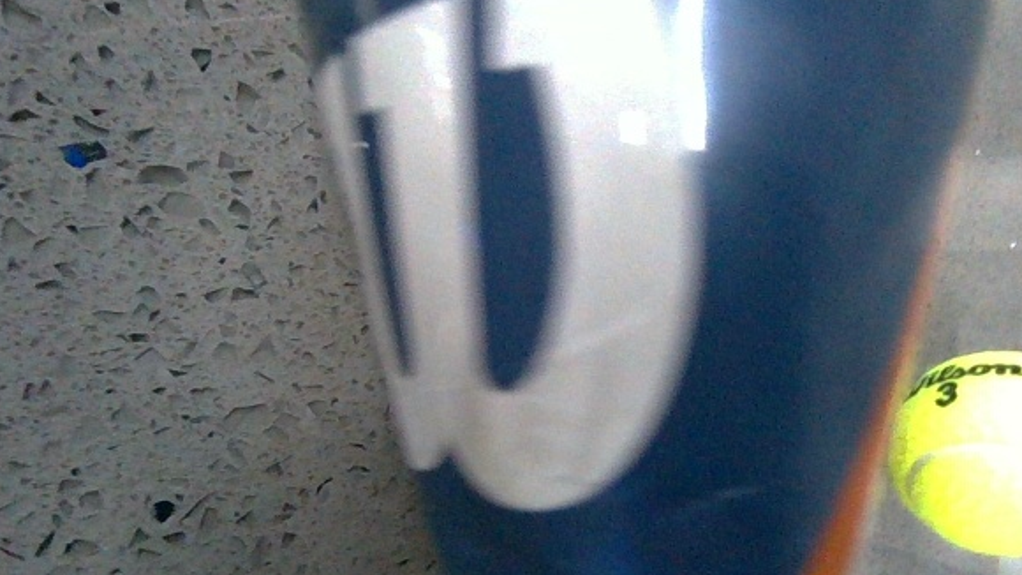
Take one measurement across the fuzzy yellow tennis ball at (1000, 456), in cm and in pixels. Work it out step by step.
True size ≈ 6.7 cm
Endpoints: (1000, 351), (1000, 558)
Apparent size = 558 − 351 = 207 px
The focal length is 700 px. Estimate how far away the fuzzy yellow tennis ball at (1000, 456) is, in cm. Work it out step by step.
Depth = focal length × true size ÷ apparent size = 700 × 6.7 ÷ 207 = 22.7 cm
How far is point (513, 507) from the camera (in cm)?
8.8
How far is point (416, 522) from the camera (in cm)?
11.2
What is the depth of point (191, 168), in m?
0.09
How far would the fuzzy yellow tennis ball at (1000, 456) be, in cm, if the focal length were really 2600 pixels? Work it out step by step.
Depth = focal length × true size ÷ apparent size = 2600 × 6.7 ÷ 207 = 84.2 cm
